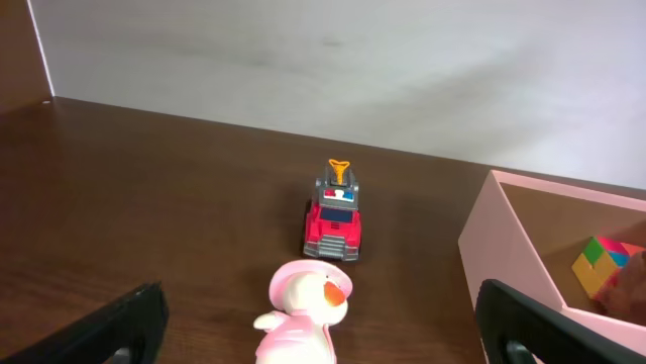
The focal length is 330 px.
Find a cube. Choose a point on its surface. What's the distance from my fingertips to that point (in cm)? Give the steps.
Where the fingertips would meet: at (320, 298), depth ≈ 9.5 cm
Cube: at (607, 254), depth ≈ 33.6 cm
Ahead = object depth − fingertip depth = 33.6 − 9.5 = 24.1 cm
Right of the fingertips ≈ 29.5 cm
Down from the fingertips ≈ 4.0 cm
Total distance = √(ahead² + right² + down²) = √(24.1² + 29.5² + 4.0²) = 38.3 cm
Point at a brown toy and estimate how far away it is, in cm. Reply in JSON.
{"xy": [622, 298], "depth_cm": 31.1}
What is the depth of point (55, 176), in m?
0.404
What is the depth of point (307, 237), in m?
0.326
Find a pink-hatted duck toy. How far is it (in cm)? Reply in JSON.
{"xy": [310, 286], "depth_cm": 23.8}
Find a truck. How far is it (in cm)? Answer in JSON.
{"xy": [333, 216], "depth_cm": 32.2}
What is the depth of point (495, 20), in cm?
50.2
